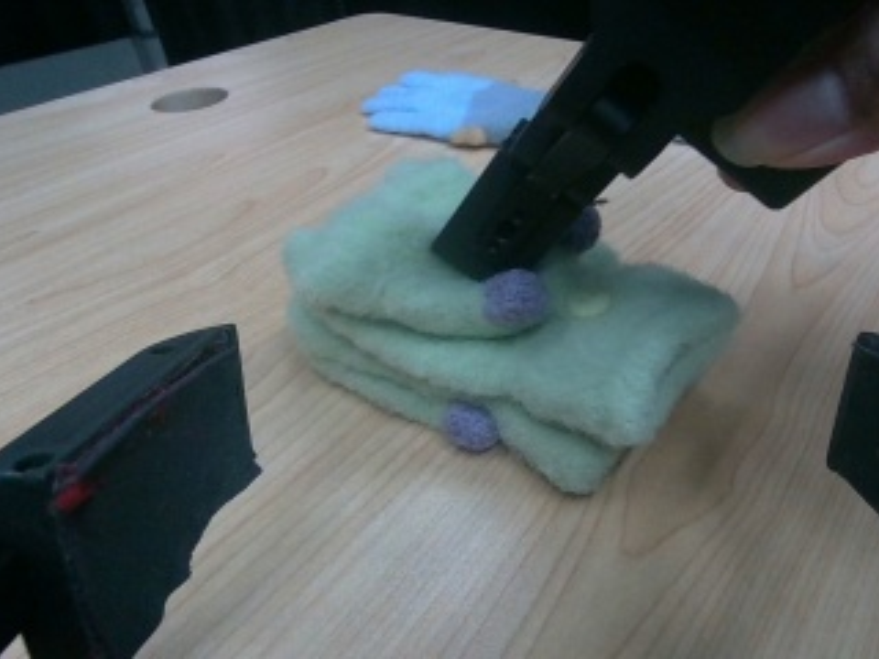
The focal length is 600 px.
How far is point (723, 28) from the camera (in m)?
0.085
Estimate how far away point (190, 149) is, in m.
0.332
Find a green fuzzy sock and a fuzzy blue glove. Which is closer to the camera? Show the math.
Green fuzzy sock: pixel (561, 380), depth ≈ 13.9 cm
Fuzzy blue glove: pixel (460, 108), depth ≈ 33.4 cm
Comparison: 13.9 < 33.4
Closer to the camera: green fuzzy sock
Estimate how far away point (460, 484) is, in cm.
15.4
